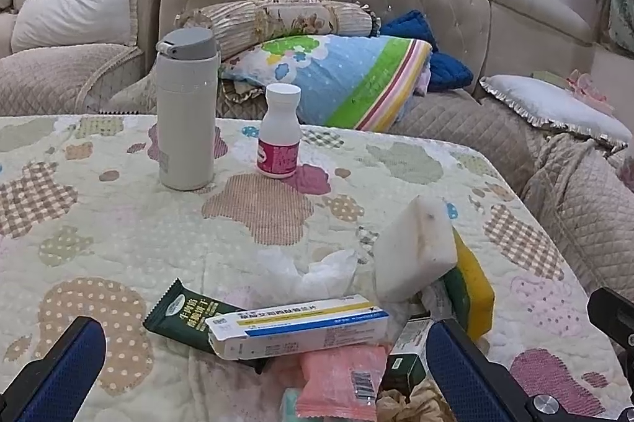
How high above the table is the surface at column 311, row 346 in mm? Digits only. 33
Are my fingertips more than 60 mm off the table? Yes
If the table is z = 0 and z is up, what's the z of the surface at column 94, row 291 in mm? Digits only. 0
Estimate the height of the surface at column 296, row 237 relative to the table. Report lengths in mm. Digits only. 0
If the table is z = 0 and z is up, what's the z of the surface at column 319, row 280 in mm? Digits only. 32
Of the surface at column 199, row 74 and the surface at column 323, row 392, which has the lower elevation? surface at column 323, row 392
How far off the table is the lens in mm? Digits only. 242
